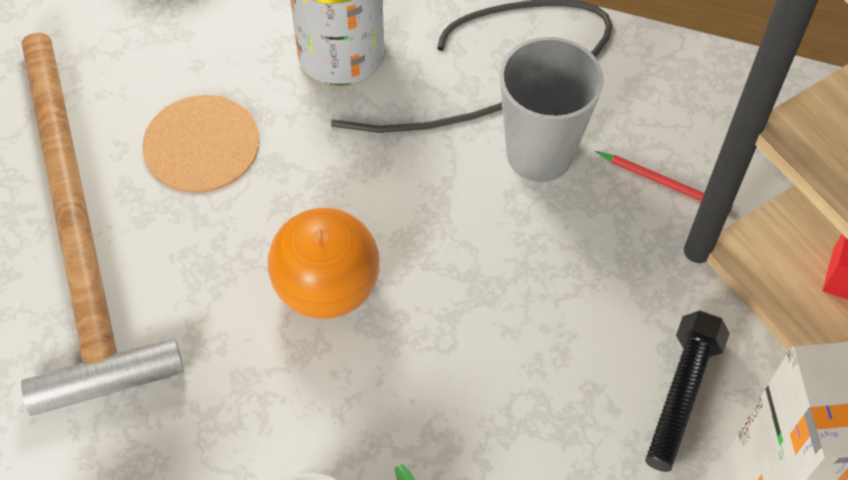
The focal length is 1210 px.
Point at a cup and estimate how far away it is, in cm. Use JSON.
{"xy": [549, 91], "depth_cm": 95.9}
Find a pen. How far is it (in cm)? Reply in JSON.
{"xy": [653, 176], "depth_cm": 96.5}
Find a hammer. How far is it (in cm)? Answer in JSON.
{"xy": [80, 264], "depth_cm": 90.0}
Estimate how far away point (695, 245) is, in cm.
91.5
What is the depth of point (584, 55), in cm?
91.3
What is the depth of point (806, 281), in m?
0.91
